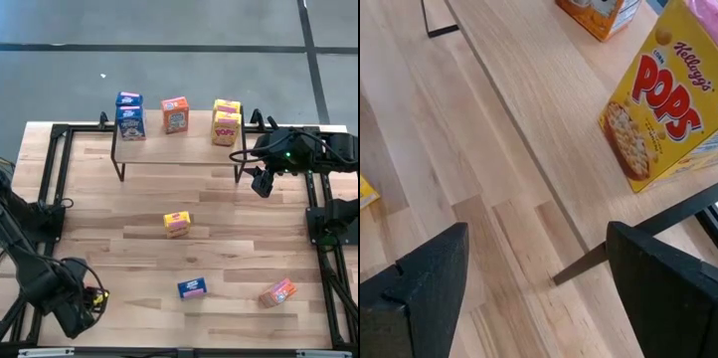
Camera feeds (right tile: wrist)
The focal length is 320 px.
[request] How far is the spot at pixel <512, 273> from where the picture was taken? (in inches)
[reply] 14.3 in, roughly.
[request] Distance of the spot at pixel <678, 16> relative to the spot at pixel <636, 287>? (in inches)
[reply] 6.2 in or so.
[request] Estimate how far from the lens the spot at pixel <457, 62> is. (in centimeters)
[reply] Roughly 47.1 cm.
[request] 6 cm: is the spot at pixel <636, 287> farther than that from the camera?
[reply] Yes
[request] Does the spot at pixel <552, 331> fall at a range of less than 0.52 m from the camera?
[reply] Yes
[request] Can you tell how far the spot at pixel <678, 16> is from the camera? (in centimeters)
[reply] About 17.9 cm from the camera.
